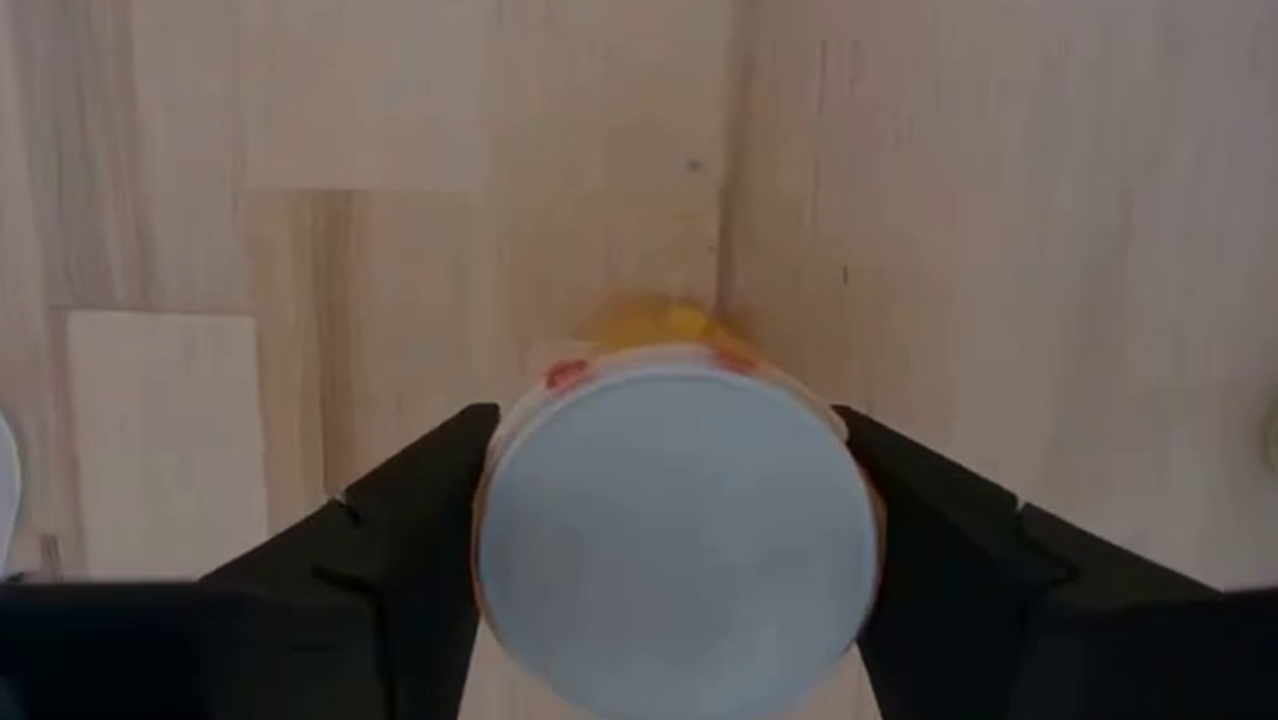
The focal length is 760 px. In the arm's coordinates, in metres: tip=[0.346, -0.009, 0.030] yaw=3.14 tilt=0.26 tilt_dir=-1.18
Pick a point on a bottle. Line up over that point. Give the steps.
Bottle: at (676, 527)
Where the gripper would land: (664, 450)
Offset right in the picture ≈ 0.002 m
Offset up in the picture ≈ -0.001 m
Picture right, in the arm's axes = (cos(yaw), sin(yaw)) = (cos(3.14), sin(3.14)) = (-1.000, 0.002)
Picture up, in the arm's axes = (-sin(yaw), cos(yaw)) = (-0.002, -1.000)
Move = offset right × picture right + offset up × picture up = 0.002 × (-1.000, 0.002) + (-0.001) × (-0.002, -1.000) = (-0.002, 0.001) m
Target = tip + move = (0.346, -0.009) + (-0.002, 0.001) = (0.344, -0.008) m
Length of the move = √((-0.002)² + 0.001²) = 0.002 m
Lined up before the move (within 0.02 m)? 0.002 < 0.02, so yes
